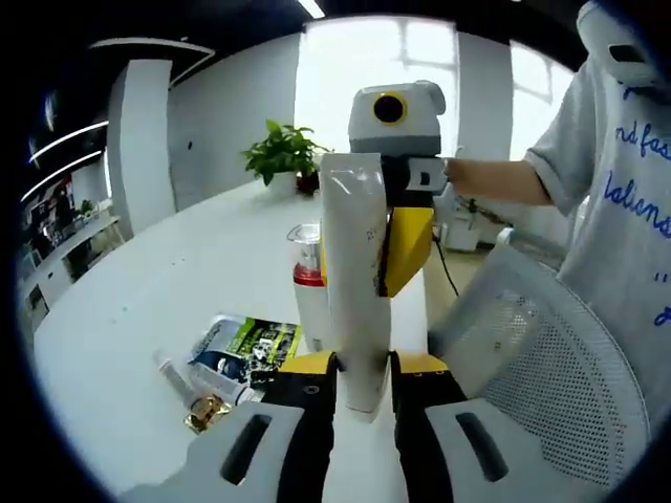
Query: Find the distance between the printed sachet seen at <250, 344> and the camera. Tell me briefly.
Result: 10.4 inches.
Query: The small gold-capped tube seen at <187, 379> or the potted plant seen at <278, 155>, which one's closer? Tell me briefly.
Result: Looks like the small gold-capped tube.
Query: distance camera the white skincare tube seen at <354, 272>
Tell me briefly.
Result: That's 3.4 inches.
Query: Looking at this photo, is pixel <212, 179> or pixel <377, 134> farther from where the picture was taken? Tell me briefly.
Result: Pixel <212, 179>, I'd say.
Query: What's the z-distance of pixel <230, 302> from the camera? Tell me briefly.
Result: Roughly 13.5 inches.
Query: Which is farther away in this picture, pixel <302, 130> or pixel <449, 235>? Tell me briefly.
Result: Pixel <449, 235>, I'd say.
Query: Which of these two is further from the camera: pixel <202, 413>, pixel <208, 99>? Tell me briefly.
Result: Pixel <208, 99> lies farther out.
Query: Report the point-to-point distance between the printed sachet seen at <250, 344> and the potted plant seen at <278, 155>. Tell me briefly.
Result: Looks like 33.0 inches.
